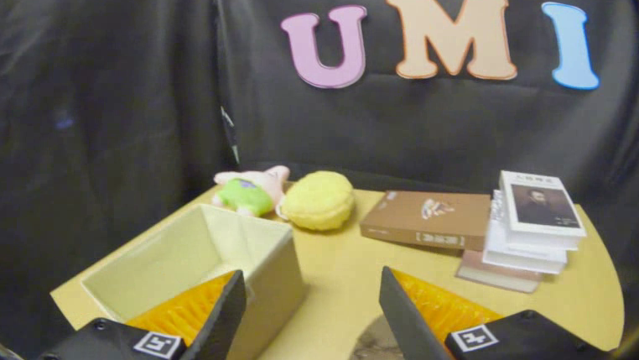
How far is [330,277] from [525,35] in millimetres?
844

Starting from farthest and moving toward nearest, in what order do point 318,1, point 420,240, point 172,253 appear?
1. point 318,1
2. point 420,240
3. point 172,253

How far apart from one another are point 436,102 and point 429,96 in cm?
3.0

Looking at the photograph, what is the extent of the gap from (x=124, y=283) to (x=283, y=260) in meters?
0.26

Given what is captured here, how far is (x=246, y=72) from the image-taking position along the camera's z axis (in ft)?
3.06

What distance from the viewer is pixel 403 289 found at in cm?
12.2

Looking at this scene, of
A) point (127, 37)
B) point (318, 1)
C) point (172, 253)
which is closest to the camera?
point (172, 253)

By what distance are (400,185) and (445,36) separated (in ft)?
1.83

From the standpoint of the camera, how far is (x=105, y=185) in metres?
0.59

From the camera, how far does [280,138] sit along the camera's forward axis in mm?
1012

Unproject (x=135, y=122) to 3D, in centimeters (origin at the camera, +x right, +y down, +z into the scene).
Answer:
(-54.3, -18.9, 66.4)

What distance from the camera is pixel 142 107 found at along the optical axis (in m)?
0.68

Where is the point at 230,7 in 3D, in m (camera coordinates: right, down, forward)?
(-0.341, -0.754, 0.813)

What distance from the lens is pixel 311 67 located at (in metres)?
0.84

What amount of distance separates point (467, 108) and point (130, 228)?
107.0cm

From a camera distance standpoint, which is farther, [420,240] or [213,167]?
[213,167]

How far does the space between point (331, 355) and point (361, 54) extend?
841 mm

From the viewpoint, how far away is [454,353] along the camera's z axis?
6.5cm

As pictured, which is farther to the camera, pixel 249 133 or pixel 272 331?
pixel 249 133

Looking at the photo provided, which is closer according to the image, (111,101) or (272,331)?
(272,331)

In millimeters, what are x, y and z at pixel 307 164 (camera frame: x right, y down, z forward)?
(-45, -64, 1014)

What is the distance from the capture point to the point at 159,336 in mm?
67

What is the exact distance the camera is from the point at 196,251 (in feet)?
1.42
